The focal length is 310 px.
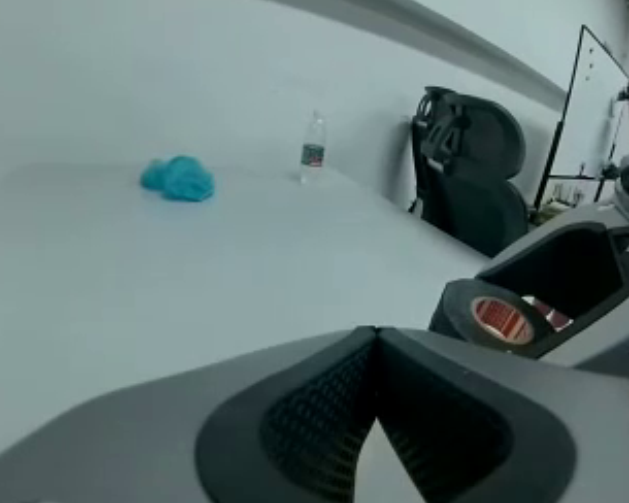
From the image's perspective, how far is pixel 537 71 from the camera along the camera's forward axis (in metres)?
1.44

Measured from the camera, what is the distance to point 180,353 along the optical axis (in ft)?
1.12

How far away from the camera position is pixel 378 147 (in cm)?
134.5

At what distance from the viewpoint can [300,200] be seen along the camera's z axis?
79.1 centimetres

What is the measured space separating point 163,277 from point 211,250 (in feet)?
0.34

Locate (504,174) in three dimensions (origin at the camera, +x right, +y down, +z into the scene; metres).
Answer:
(0.365, -0.140, 0.517)

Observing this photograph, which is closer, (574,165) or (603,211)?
(603,211)

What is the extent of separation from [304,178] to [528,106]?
189.4 cm

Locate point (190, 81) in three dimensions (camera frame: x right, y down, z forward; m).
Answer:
(-0.418, -0.526, 0.893)

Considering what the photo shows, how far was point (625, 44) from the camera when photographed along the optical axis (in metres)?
2.02

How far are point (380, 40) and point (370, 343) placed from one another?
1.35 meters

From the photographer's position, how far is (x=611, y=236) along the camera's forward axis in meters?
0.13

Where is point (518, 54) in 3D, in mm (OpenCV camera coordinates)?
(1151, -1098, 1296)

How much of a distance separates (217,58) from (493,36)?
4.426ft

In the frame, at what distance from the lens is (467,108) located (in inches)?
23.39

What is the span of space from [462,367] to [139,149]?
1.10 metres

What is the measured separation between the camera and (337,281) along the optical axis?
0.51 meters

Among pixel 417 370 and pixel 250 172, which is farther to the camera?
pixel 250 172

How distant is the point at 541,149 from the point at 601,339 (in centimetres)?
268.5

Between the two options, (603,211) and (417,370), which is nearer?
(417,370)

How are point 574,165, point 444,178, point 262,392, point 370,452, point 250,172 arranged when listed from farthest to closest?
1. point 574,165
2. point 250,172
3. point 444,178
4. point 370,452
5. point 262,392

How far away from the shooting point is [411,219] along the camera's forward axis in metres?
0.77

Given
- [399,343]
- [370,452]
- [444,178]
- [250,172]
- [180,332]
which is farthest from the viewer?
[250,172]
